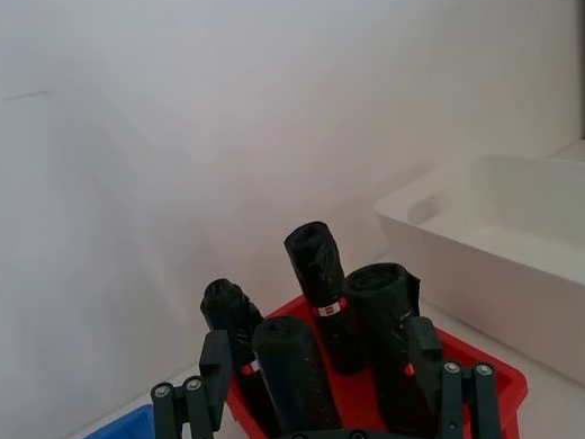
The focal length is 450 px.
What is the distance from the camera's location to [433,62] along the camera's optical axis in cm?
62.6

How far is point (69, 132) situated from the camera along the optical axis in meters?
0.44

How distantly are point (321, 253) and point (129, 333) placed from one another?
0.841 ft

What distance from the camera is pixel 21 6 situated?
15.56 inches

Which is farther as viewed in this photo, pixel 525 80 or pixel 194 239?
pixel 525 80

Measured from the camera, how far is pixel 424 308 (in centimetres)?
51.8

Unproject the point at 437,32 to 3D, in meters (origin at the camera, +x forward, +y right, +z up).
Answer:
(0.617, 0.208, 0.269)

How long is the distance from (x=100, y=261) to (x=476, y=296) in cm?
38.6

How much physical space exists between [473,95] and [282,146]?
33.6cm

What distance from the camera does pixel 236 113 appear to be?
1.675ft

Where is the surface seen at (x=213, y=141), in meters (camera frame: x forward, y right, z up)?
(0.505, -0.090, 0.090)

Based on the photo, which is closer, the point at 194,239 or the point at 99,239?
the point at 99,239

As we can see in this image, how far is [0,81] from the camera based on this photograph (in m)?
0.40

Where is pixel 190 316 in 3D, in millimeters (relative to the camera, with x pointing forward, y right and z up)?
(538, -121, -115)

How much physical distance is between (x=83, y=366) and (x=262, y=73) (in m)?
0.38

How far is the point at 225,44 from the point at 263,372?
357 mm

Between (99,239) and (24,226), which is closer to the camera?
(24,226)

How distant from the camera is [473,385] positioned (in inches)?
6.08

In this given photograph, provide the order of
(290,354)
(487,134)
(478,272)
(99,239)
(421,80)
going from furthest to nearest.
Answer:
(487,134)
(421,80)
(99,239)
(478,272)
(290,354)

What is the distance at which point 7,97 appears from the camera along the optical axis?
0.41 m

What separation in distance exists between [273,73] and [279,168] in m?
0.11

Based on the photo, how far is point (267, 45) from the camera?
50.9 centimetres

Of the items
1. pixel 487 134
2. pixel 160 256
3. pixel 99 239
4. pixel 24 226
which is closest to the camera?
pixel 24 226
